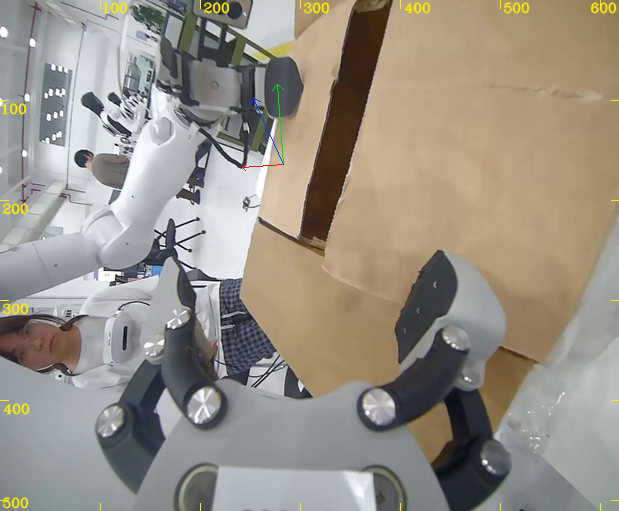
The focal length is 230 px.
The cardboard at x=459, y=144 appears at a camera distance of 12.6 centimetres.
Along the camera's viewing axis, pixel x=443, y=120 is 13.3 centimetres out.
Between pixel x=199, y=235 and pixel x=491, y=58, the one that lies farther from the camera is pixel x=199, y=235.
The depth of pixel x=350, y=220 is 18.5 centimetres.
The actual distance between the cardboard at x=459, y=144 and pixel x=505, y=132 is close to 2.3 centimetres.
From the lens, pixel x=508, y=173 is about 10.8 centimetres away.
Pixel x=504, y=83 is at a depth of 10.9 centimetres.
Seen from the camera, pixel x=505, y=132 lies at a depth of 10.9 centimetres.
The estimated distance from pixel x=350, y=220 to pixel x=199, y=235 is 323.8 centimetres.
